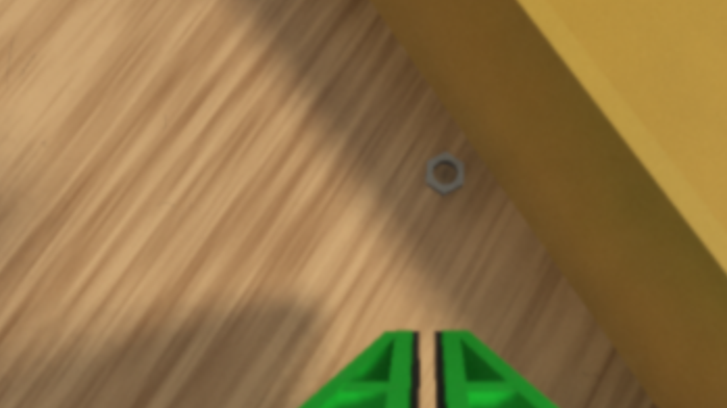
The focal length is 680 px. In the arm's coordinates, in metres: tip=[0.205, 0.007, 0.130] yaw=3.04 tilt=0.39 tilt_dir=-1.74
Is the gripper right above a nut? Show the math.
Nut: at (444, 161)
Spot straight below the gripper: (420, 343)
Offset right in the image: about 0.007 m
Offset up in the image: about 0.046 m
Image right, in the arm's axes = (cos(yaw), sin(yaw)) = (cos(3.04), sin(3.04)) = (-0.995, 0.101)
Image up, in the arm's axes = (-sin(yaw), cos(yaw)) = (-0.101, -0.995)
Move = offset right * image right + offset up * image up = 0.007 * (-0.995, 0.101) + 0.046 * (-0.101, -0.995) = (-0.012, -0.045) m
New position = tip + move = (0.205, 0.007) + (-0.012, -0.045) = (0.193, -0.038) m
Length of the move = sqrt((-0.012)^2 + (-0.045)^2) = 0.047 m
Lined up (within 0.02 m)? 0.047 >= 0.02, so no
